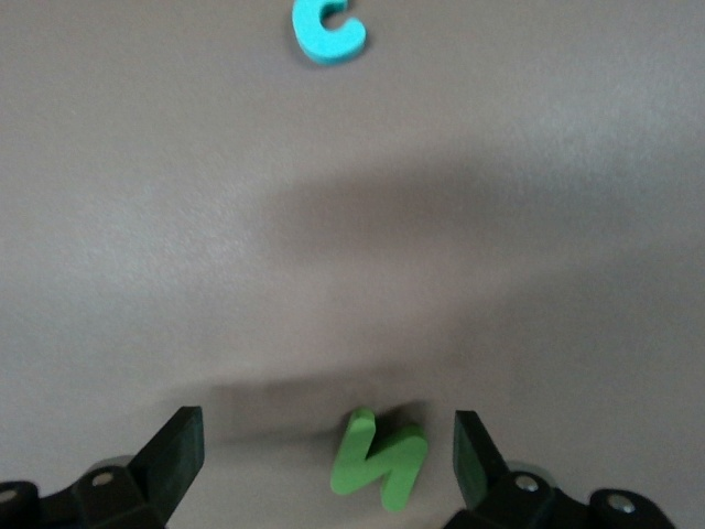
- excess range of the point at (75, 397) relative to the point at (480, 506): 7.2 centimeters
- 3D dist the point at (491, 57) to the point at (480, 506): 14.1 centimeters
- the point at (582, 403) depth value: 16.5 centimeters
- camera-to-point at (495, 43) distance: 15.0 centimeters
- the point at (152, 492) vs the point at (491, 57) nearer camera: the point at (152, 492)
